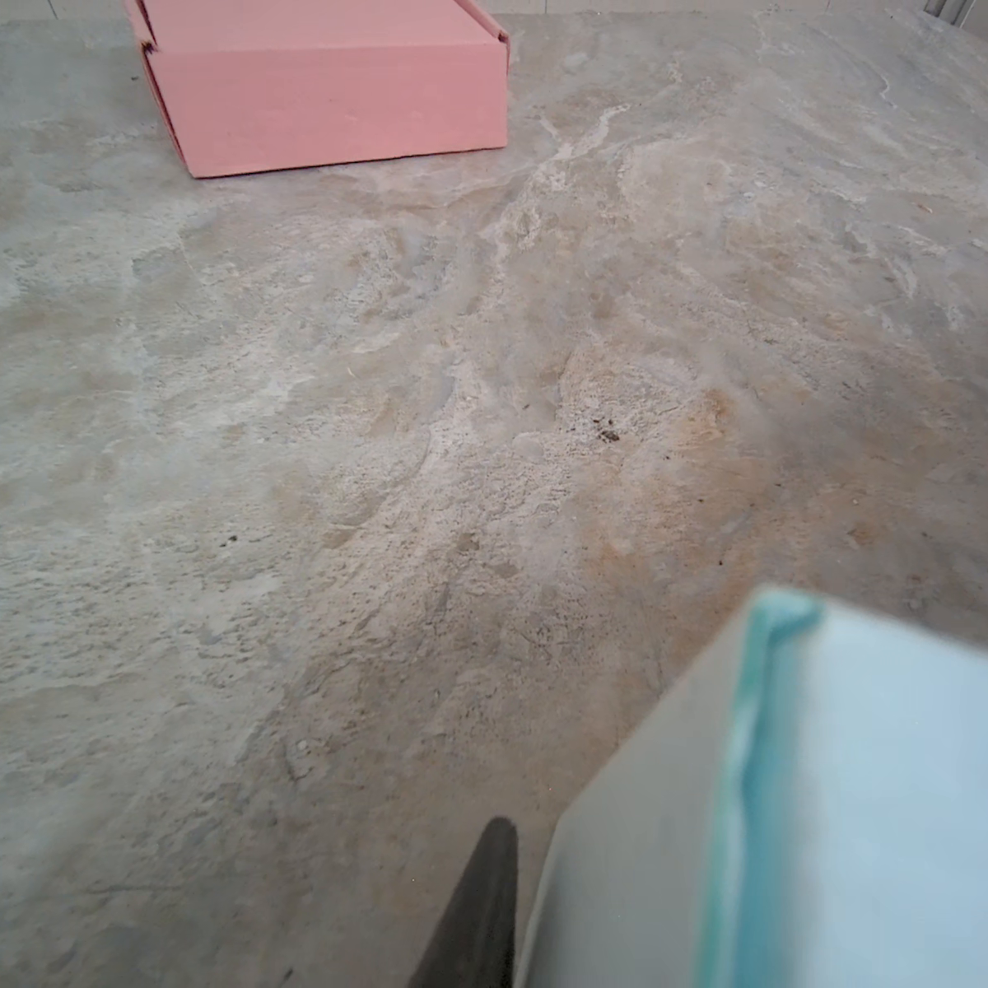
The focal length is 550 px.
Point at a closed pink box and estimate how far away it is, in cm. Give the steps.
Location: (332, 85)
Endpoints: (152, 89), (508, 89)
Span in the image = 508 - 152 = 356 px
Real span: about 15.0 cm
Distance = focal length * real span / span in the image = 550 * 15.0 / 356 = 23.2 cm
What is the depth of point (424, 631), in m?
0.139
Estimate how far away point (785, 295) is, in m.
0.245
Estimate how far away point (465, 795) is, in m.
0.119
